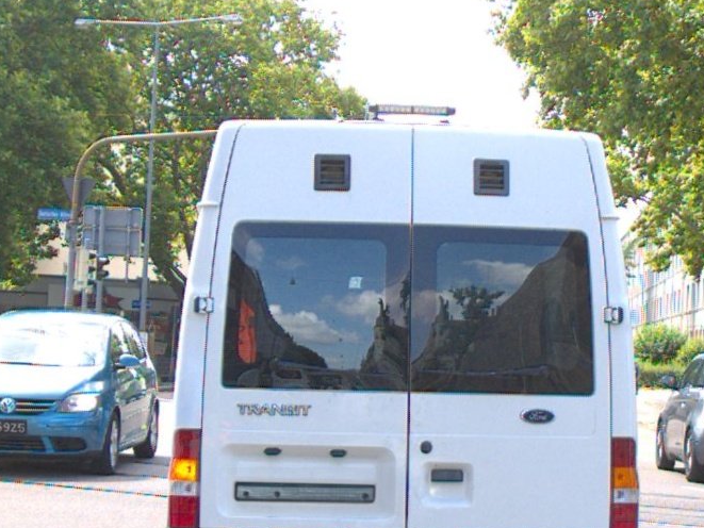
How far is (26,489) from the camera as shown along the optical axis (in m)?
15.2

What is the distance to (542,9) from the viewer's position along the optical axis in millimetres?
36998

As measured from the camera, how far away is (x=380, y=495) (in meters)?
6.78

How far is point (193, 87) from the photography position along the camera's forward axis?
244 ft

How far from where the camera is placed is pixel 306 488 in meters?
6.77

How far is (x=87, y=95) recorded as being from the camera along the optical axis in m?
58.1

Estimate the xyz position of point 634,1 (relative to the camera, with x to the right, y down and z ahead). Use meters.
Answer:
(5.61, -4.98, 34.10)

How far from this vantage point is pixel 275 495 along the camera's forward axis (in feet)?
22.0

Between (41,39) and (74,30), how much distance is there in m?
1.09

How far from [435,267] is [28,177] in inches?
1745

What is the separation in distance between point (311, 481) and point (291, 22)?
242ft

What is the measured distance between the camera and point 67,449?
16.6 meters

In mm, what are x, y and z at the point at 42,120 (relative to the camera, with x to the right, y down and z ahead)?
(-9333, -4113, 52844)

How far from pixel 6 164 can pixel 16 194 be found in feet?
2.86

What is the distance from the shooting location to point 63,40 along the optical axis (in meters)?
59.1

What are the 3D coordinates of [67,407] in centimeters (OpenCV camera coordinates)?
(-274, 132, 1677)
